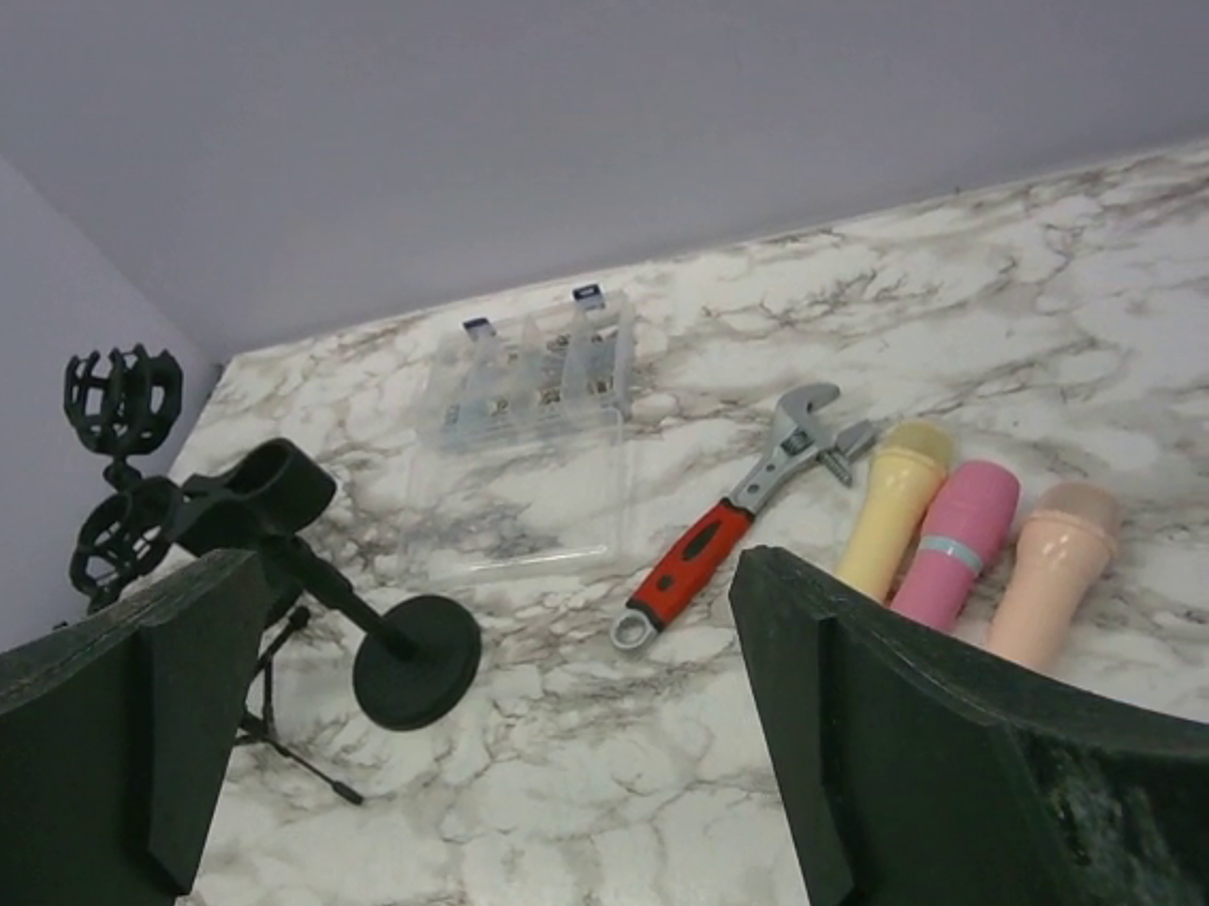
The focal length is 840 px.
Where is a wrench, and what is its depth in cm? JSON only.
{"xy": [797, 443], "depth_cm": 61.6}
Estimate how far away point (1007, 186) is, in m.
0.698
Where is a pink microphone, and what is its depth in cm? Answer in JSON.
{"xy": [968, 518], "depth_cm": 49.3}
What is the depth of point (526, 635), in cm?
63.0
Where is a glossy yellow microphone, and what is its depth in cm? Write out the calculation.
Pixel: (913, 460)
Endpoints: (867, 494), (920, 521)
Size in pixels = √((920 - 867)² + (521 - 494)²) = 59 px
True size ≈ 3.5 cm
Distance = focal length · true size / size in pixels = 840 · 3.5 / 59 = 49.8 cm
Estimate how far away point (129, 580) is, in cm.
58.6
